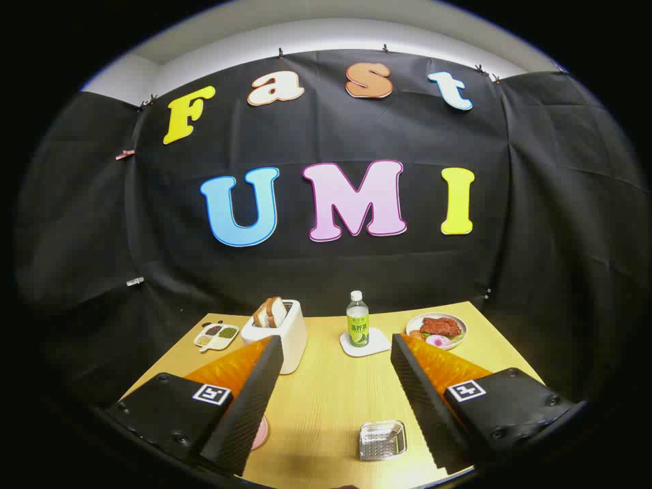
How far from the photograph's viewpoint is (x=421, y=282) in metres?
0.853

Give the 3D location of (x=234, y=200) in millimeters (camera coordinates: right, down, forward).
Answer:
(-355, -199, 799)

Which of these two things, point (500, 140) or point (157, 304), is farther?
point (157, 304)

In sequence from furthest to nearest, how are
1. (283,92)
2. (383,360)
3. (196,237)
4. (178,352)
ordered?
(196,237) → (283,92) → (178,352) → (383,360)

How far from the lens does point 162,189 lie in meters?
0.796

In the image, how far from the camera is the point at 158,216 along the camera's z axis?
0.829 meters

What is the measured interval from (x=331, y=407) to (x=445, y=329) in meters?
0.424

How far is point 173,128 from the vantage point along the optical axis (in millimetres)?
721

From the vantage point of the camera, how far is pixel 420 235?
0.807 metres

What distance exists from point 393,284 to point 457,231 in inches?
14.48

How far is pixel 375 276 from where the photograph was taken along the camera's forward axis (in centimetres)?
85.2

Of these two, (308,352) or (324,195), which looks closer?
(308,352)

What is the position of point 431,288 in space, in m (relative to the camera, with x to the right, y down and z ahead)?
(0.450, 0.216, 0.858)

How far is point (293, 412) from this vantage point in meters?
0.367

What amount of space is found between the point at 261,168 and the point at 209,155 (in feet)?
0.841

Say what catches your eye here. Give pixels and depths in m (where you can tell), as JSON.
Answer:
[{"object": "white toaster", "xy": [284, 331]}, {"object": "wire cutlery holder", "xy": [382, 440]}, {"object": "small divided condiment dish", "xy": [215, 335], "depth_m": 0.730}, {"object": "wooden table", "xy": [333, 400], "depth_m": 0.404}, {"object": "green drink bottle", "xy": [358, 320], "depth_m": 0.566}, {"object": "pink plate", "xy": [260, 435]}]

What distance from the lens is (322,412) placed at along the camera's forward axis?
0.364 metres

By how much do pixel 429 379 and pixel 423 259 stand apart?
0.824m
